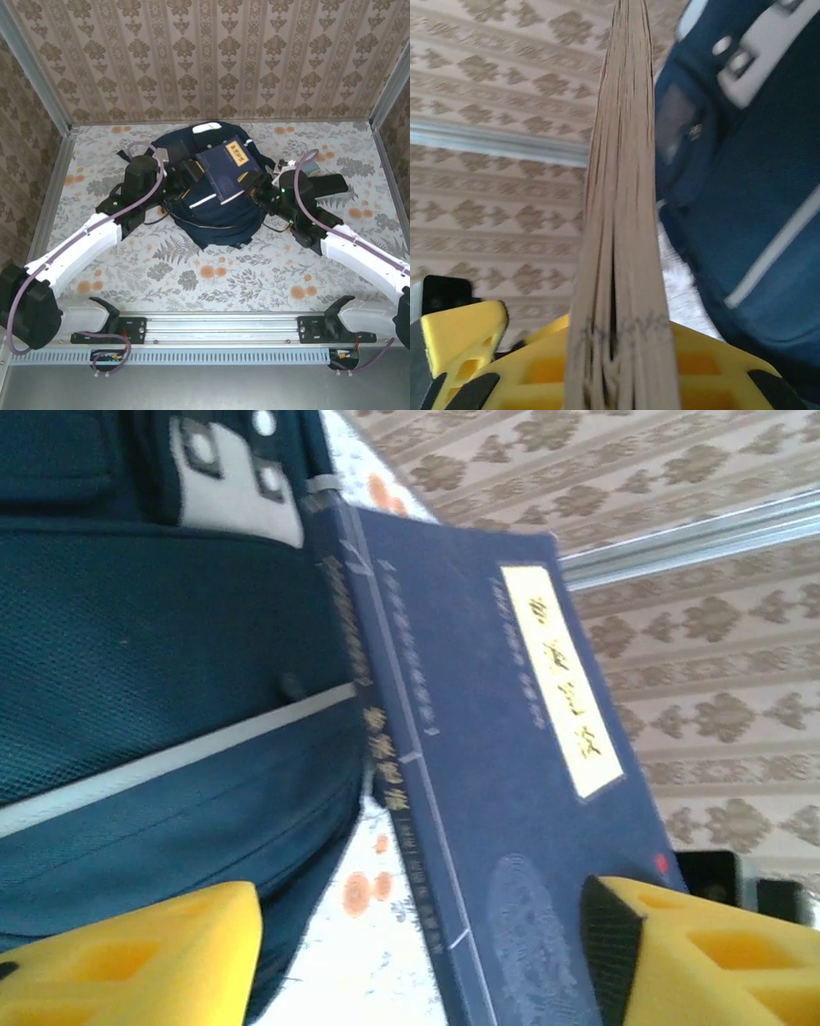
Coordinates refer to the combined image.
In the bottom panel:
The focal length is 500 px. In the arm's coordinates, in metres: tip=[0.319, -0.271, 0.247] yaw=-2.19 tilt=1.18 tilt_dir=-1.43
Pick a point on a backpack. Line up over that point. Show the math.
Backpack: pixel (154, 667)
Going straight down, the gripper lands at: (21, 877)
Error right in the picture ~ 0.039 m
Error up in the picture ~ 0.089 m
Picture right, in the arm's axes = (cos(yaw), sin(yaw)) = (cos(-2.19), sin(-2.19)) = (-0.580, -0.814)
Picture up, in the arm's axes = (-sin(yaw), cos(yaw)) = (0.814, -0.580)
Move = error right * picture right + error up * picture up = 0.039 * (-0.580, -0.814) + 0.089 * (0.814, -0.580) = (0.050, -0.083) m
New position = tip + move = (0.319, -0.271) + (0.050, -0.083) = (0.369, -0.354) m
Distance to move = sqrt(0.050**2 + (-0.083)**2) = 0.097 m
Already lined up (within 0.02 m)? 0.097 >= 0.02, so no
